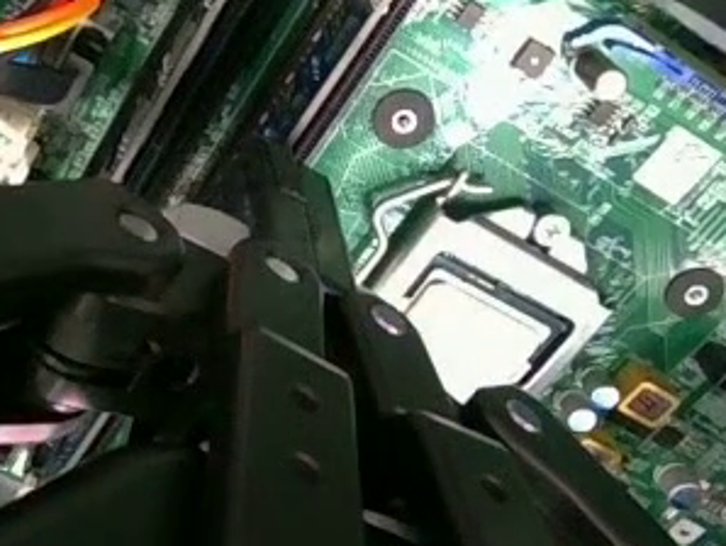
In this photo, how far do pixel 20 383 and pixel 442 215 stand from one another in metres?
0.11

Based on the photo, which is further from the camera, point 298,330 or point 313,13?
point 313,13

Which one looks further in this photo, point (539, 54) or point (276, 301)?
point (539, 54)

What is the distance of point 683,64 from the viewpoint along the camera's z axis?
166 mm

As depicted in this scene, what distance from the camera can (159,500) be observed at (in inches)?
3.25

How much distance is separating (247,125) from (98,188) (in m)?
0.06

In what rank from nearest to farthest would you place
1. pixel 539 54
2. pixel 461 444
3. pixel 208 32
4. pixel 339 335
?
pixel 461 444 < pixel 339 335 < pixel 208 32 < pixel 539 54

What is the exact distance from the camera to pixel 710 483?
0.805 ft

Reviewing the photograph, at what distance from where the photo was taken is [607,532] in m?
0.11

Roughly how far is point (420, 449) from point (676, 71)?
3.94 inches

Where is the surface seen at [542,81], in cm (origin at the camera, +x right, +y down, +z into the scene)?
(3.3, -3.6, 19.0)

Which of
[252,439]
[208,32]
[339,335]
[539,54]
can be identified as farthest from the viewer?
[539,54]

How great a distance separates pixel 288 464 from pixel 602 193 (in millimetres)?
134

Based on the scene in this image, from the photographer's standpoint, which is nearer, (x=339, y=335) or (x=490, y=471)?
(x=490, y=471)

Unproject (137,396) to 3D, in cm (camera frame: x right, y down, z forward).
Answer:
(-2.7, 1.5, 11.3)

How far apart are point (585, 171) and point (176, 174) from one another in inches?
3.19

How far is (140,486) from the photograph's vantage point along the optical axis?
8.3 centimetres

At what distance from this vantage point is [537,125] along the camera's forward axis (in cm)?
19.5

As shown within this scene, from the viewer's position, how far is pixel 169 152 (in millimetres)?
182

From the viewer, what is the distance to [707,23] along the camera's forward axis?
0.423ft

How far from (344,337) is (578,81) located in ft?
0.29

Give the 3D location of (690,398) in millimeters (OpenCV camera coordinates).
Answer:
(73, 28, 232)

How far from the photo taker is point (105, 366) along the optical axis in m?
0.11
